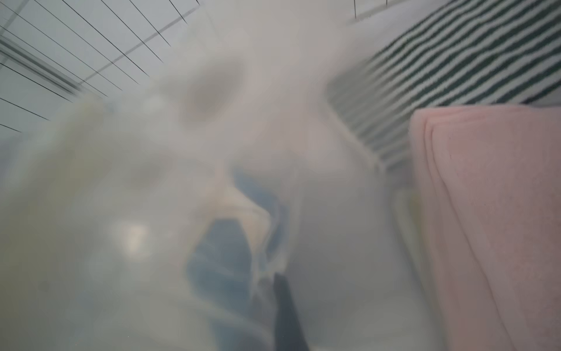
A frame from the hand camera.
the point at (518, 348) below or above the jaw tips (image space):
Below.
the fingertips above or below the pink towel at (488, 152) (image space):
Below.
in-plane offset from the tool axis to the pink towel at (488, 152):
Right: 8.1 inches / up: 0.8 inches.
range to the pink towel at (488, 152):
7.5 inches.
